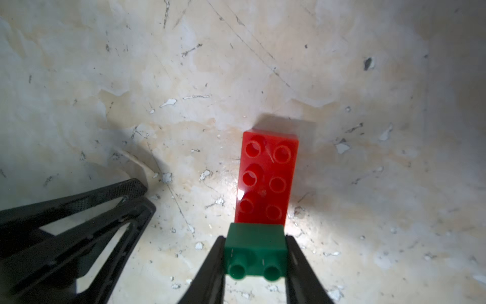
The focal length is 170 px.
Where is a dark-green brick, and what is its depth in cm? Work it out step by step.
Pixel: (255, 247)
Edge pixels: (224, 250), (288, 253)
Size in the image = √((288 − 224)² + (253 − 250)²) = 64 px
True size ≈ 2.9 cm
Depth = focal length × true size ÷ size in the image = 170 × 2.9 ÷ 64 = 7.7 cm
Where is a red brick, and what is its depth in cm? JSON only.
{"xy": [265, 178], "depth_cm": 9.4}
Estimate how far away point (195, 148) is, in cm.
12.5
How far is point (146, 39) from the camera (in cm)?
11.9
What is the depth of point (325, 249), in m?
0.118
